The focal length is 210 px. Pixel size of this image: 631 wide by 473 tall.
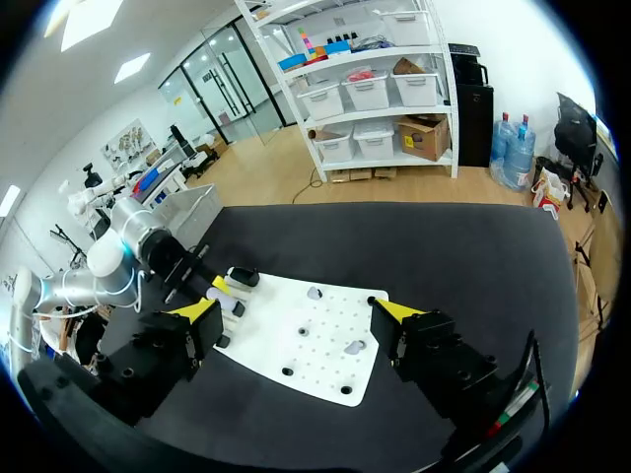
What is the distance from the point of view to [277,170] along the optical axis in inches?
91.28

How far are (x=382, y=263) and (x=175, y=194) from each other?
2.471ft

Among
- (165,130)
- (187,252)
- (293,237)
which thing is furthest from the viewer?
(165,130)

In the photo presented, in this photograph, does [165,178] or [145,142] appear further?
[145,142]

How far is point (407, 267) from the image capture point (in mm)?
273

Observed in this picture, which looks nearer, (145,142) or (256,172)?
(256,172)

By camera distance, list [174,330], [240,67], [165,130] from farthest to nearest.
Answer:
[165,130] > [240,67] > [174,330]

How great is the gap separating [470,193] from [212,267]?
162.8 cm

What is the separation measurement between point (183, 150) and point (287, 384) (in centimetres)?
435.4

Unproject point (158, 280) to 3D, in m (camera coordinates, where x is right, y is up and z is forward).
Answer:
(-0.424, -0.148, 0.490)

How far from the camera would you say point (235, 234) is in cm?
48.7

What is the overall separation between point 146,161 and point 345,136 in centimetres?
413.7

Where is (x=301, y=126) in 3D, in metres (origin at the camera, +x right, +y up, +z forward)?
(-0.017, 0.798, 1.474)

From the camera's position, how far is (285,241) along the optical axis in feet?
1.329

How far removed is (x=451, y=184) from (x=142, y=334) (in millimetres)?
1736

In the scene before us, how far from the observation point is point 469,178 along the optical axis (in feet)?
4.002

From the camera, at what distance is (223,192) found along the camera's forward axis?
2497 millimetres

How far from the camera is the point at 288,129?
3.264 m

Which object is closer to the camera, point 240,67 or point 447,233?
point 447,233

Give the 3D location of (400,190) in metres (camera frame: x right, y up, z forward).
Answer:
(0.733, 0.296, 1.434)

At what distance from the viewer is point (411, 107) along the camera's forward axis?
3.445 feet

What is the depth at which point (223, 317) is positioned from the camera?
1.055 feet

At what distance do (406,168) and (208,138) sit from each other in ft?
11.922
